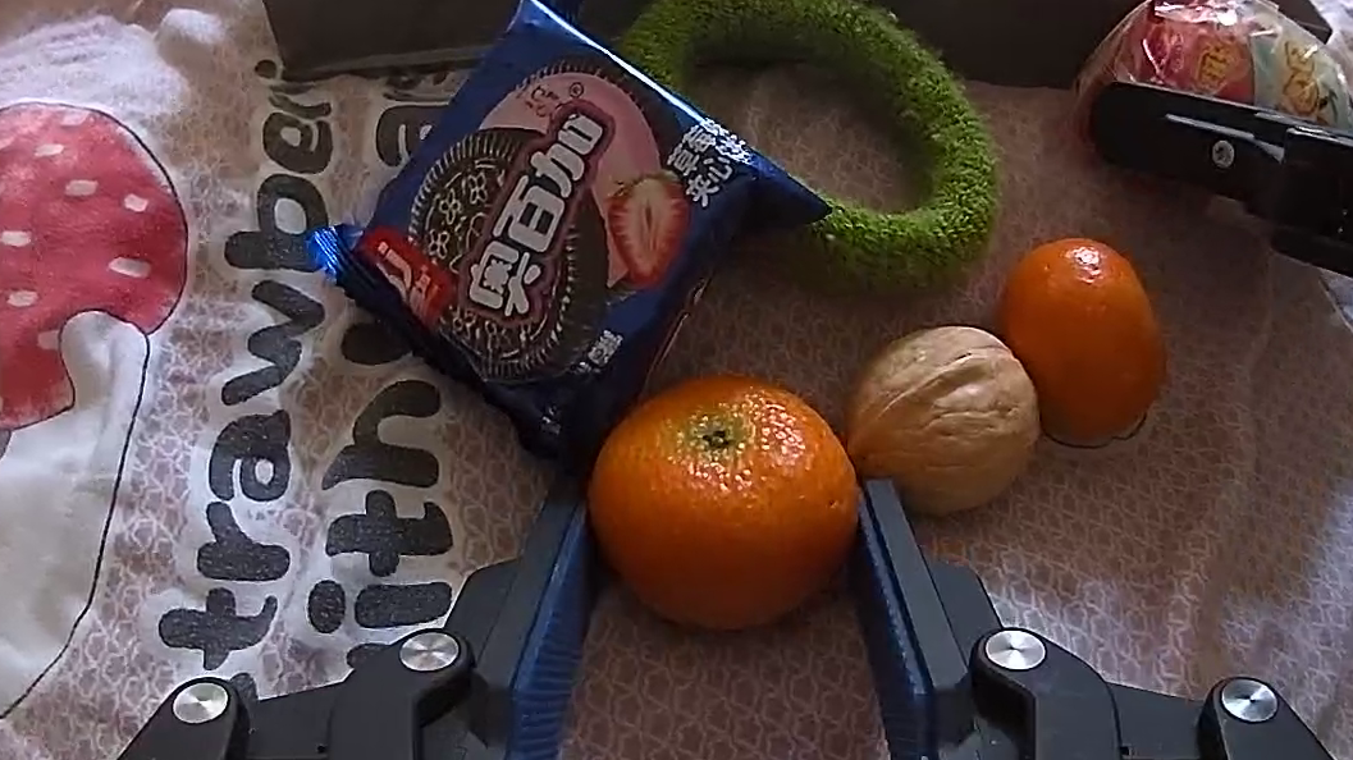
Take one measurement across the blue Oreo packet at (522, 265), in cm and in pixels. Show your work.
True span ≈ 5.8 cm
Endpoints: (434, 361), (679, 96)
Span in the image = √((679 - 434)² + (361 - 96)²) = 361 px
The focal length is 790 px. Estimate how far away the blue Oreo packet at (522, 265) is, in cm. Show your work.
Depth = focal length · true span / span in the image = 790 · 5.8 / 361 = 12.7 cm
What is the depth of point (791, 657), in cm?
11.1
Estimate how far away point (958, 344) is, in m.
0.13
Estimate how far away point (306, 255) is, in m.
0.14
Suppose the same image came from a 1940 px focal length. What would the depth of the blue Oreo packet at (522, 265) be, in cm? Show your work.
Depth = focal length · true span / span in the image = 1940 · 5.8 / 361 = 31.2 cm
